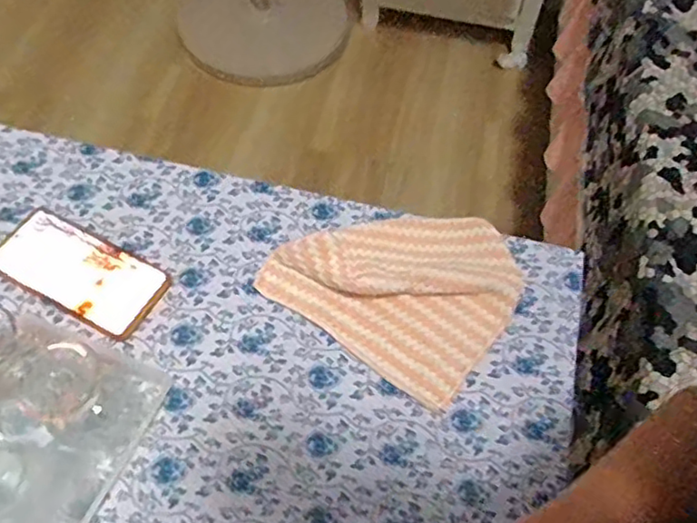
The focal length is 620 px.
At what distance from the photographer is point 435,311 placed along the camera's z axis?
599 mm

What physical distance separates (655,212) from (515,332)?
30.5 centimetres

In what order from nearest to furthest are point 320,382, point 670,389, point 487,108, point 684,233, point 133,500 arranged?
point 133,500, point 320,382, point 670,389, point 684,233, point 487,108

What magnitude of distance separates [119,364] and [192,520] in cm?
15.0

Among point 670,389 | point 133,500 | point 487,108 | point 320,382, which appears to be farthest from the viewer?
point 487,108

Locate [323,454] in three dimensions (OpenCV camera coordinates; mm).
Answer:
(-21, 166, 536)

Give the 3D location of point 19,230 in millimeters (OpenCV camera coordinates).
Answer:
(-324, -31, 634)

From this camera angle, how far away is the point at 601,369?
0.739 m

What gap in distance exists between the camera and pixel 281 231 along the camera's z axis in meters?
0.649

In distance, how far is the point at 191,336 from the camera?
1.932ft

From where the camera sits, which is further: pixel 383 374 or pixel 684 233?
pixel 684 233

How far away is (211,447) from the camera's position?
1.764ft

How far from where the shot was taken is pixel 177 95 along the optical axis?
5.302 ft

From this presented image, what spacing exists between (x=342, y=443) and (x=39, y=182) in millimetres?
424

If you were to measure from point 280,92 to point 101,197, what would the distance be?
3.176ft

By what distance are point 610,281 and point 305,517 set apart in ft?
1.688

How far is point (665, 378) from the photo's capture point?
64.3 cm

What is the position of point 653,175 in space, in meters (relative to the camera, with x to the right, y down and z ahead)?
(0.399, -0.112, 0.790)

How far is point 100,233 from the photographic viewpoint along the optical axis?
0.642 meters

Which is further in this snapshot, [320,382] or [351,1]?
[351,1]

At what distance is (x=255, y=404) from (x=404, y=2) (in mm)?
1348

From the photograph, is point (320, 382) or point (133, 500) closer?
point (133, 500)

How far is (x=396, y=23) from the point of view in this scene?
1678 mm
